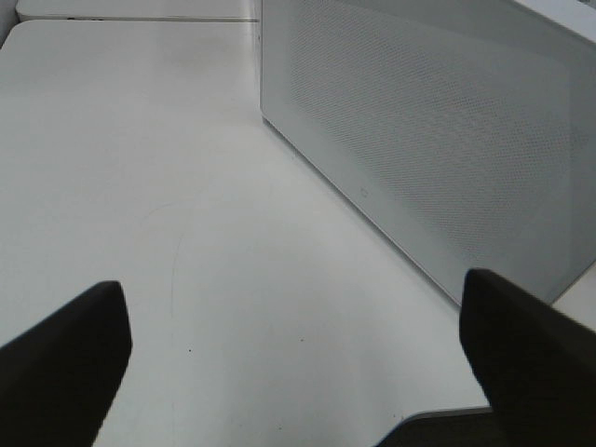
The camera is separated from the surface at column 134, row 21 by 70 cm.
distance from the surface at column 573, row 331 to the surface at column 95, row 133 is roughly 54 cm
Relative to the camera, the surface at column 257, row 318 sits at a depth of 40 cm.
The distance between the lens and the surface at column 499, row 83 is 28 cm.
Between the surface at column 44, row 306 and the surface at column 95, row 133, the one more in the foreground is the surface at column 44, row 306.
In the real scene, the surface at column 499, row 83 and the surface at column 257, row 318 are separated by 26 cm, point to point.
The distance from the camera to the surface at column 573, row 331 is 9 cm.
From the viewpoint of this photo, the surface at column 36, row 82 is 59 cm away.
